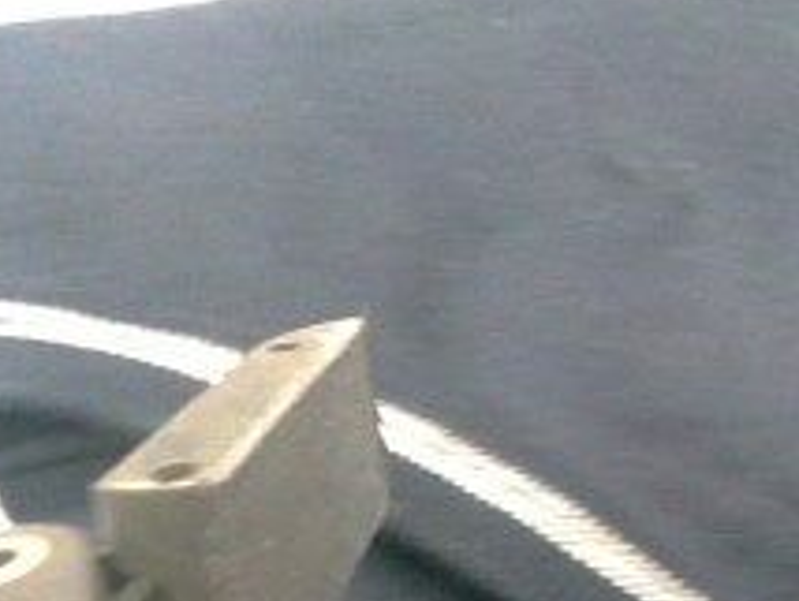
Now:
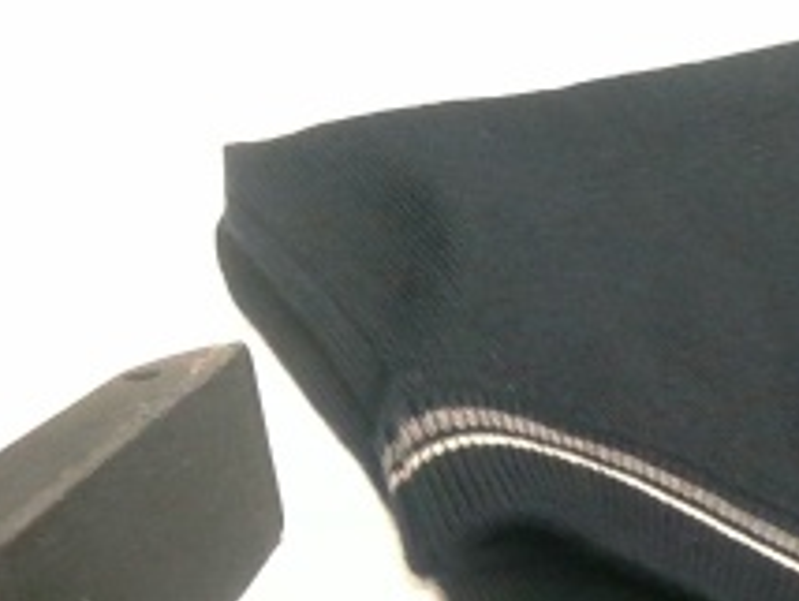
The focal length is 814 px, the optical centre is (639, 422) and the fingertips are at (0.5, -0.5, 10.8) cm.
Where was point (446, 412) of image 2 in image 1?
out of view
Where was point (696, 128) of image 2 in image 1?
[358, 30]
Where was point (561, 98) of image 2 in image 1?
[200, 11]
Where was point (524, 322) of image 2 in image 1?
[98, 224]
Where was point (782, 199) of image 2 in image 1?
[447, 90]
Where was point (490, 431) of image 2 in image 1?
[8, 323]
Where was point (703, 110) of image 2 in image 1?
[371, 11]
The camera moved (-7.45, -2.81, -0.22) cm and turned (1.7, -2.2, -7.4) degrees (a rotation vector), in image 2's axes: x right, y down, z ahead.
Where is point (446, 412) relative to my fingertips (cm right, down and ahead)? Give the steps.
Match in image 1: out of view, so can't triangulate
Depth by eye ≈ 15.0 cm
Right of the camera = (x - centre x) * depth / focal length = (446 - 639) * 15.0 / 814 = -3.6 cm
Down from the camera = (y - centre y) * depth / focal length = (412 - 422) * 15.0 / 814 = -0.2 cm
From the fingertips = (right, down, depth) - fingertips = (-3.6, -0.2, 15.0) - (0.5, -0.5, 10.8) = (-4.1, 0.3, 4.2) cm
Between the fingers? no
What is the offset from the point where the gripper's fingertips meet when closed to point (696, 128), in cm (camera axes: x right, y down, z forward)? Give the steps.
Match in image 1: (358, 30)
Lens distortion: small
Without the rotation = (358, 30) rotated by (-1.7, 2.2, 7.4) degrees = (446, 34)
Parallax in x = 446 - 696 = -250 px
Pixels from centre = 446 - 639 = -193 px
Depth = (focal length * move right - pixels from centre * move ahead) / parallax = (814 * (-7.45) - (-193) * (-0.22)) / (-250) = (-6064.3 - 42.46) / (-250) = -6106.76 / (-250) = 24.4 cm
Right of the camera = (x - centre x) * depth / focal length = (696 - 639) * 24.4 / 814 = 1.7 cm
Down from the camera = (y - centre y) * depth / focal length = (128 - 422) * 24.4 / 814 = -8.8 cm
From the fingertips = (right, down, depth) - fingertips = (1.7, -8.8, 24.4) - (0.5, -0.5, 10.8) = (1.2, -8.3, 13.6) cm
Between the fingers? no
